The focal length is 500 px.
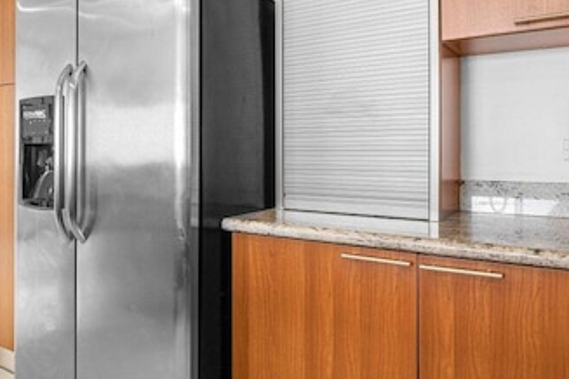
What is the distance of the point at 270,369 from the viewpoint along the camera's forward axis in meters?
1.75

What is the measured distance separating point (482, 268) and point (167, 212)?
97 centimetres

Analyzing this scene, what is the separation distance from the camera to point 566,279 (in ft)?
4.22

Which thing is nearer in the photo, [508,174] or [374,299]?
[374,299]

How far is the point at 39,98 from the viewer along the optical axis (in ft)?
6.56

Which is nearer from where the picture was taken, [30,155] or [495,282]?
[495,282]

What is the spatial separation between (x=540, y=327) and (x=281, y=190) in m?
1.08

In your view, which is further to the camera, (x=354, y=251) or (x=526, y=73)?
(x=526, y=73)

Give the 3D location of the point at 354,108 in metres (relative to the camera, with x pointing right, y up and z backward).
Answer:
(0.26, 0.32, -1.94)

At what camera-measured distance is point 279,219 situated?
1.79m

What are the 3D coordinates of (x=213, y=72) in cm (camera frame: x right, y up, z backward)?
(-26, 43, -176)

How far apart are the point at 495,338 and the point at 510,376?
0.10 m

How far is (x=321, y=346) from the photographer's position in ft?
5.40

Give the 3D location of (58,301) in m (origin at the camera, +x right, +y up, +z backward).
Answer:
(-0.92, -0.45, -1.96)

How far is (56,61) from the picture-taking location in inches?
76.1

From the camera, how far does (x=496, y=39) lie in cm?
181

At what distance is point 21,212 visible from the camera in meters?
2.06

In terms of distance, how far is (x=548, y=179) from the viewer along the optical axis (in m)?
1.97

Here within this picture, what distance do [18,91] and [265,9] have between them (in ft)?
3.74

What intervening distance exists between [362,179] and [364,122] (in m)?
0.22

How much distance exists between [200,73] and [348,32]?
62cm
